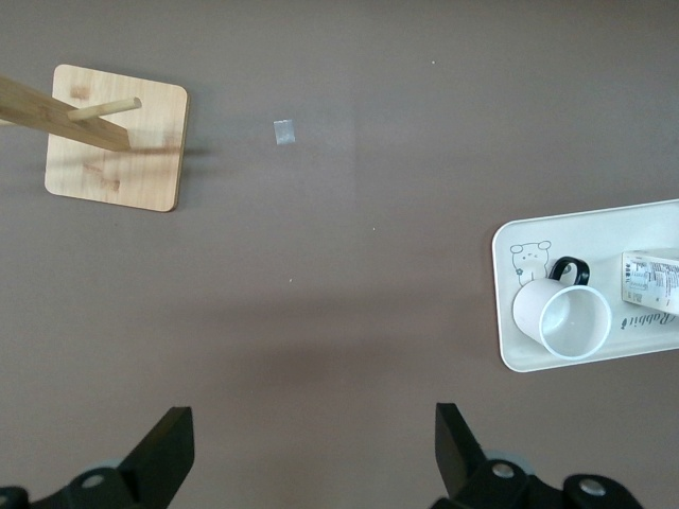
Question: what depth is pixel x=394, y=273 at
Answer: 56.5 cm.

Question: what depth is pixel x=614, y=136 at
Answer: 56.3 cm.

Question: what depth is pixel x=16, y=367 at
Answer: 54.7 cm.

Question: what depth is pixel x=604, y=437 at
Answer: 61.9 cm.

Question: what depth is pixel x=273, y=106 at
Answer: 52.8 cm.

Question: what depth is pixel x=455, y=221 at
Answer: 56.3 cm.

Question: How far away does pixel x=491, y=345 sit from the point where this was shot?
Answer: The depth is 58.8 cm.

